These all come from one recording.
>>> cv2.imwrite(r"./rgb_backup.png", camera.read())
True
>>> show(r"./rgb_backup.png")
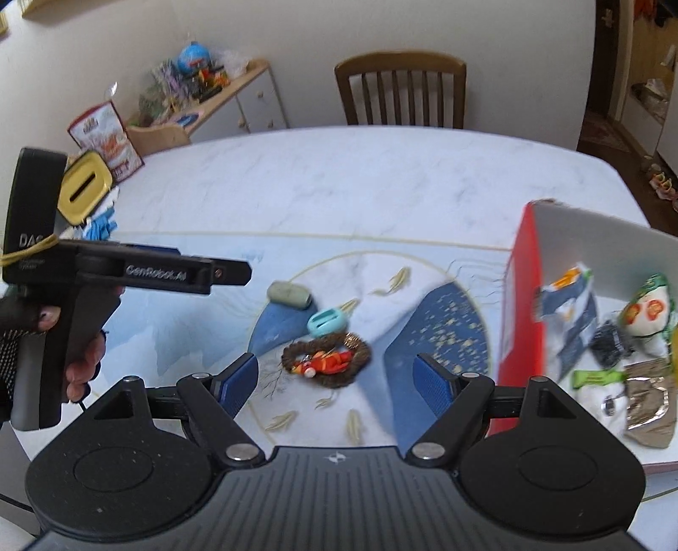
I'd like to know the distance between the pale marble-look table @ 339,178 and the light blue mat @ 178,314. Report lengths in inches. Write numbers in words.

twelve inches

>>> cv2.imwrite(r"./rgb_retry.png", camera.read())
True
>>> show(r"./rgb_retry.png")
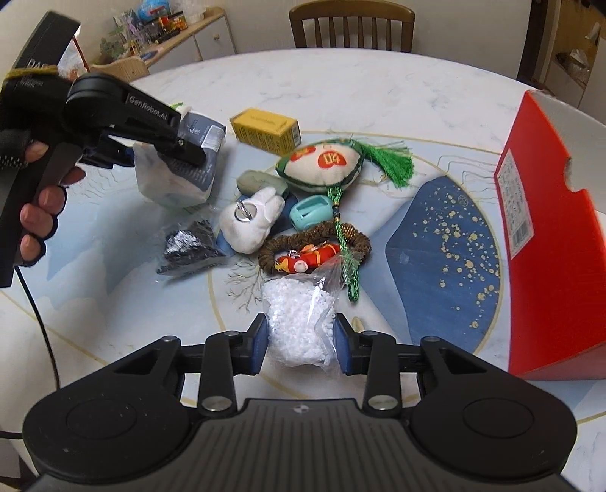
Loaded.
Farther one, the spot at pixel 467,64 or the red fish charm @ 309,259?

the spot at pixel 467,64

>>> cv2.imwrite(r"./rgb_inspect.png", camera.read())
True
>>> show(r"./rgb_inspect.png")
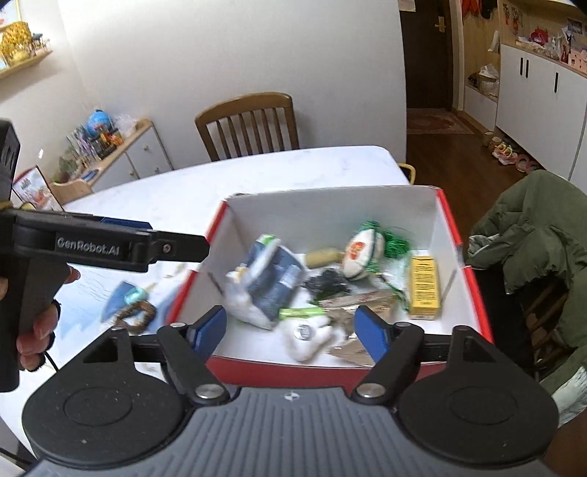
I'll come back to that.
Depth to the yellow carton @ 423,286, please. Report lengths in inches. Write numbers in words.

eleven inches

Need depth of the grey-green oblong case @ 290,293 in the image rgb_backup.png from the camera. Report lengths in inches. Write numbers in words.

thirteen inches

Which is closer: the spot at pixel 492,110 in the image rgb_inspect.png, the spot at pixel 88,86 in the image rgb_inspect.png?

the spot at pixel 88,86 in the image rgb_inspect.png

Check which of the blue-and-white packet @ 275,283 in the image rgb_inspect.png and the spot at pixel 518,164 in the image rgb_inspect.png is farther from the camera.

the spot at pixel 518,164 in the image rgb_inspect.png

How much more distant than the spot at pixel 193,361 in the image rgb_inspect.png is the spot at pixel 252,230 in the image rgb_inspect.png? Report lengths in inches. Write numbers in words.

twelve inches

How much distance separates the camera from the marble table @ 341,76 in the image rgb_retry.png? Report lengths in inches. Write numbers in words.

fifteen inches

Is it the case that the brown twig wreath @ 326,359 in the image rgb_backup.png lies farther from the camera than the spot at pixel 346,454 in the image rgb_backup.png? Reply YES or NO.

YES

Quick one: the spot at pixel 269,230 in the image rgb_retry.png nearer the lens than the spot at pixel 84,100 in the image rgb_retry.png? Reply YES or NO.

NO

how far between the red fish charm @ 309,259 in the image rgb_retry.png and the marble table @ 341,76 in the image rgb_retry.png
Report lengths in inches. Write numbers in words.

thirteen inches

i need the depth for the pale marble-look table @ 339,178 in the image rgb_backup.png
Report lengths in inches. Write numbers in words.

nineteen inches

